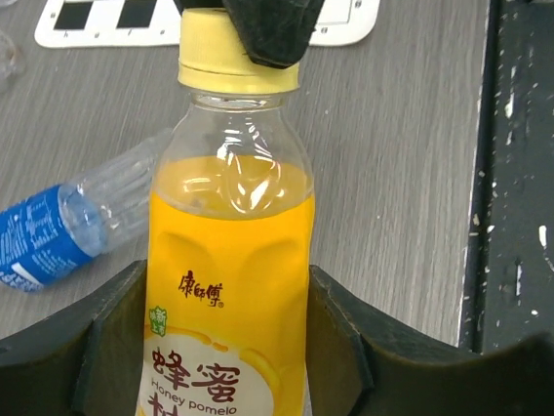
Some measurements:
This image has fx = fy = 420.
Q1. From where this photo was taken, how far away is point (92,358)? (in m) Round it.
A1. 0.08 m

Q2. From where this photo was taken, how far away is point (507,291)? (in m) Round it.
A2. 0.28 m

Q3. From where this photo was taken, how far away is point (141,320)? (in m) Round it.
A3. 0.12 m

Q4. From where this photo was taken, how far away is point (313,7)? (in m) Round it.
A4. 0.09 m

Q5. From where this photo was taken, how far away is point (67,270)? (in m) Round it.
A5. 0.29 m

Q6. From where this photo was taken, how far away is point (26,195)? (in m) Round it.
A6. 0.36 m

